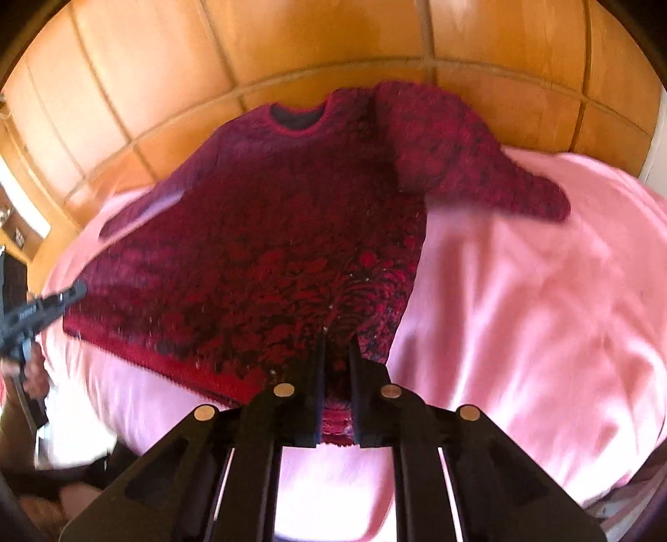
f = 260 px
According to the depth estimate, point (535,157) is 33 cm from the camera.
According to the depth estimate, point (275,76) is 37 cm from the camera.
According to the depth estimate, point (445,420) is 7 cm from the camera.
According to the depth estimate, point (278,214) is 25 cm from the camera.
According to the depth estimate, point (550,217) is 22 cm from the camera.
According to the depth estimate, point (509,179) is 23 cm from the camera.
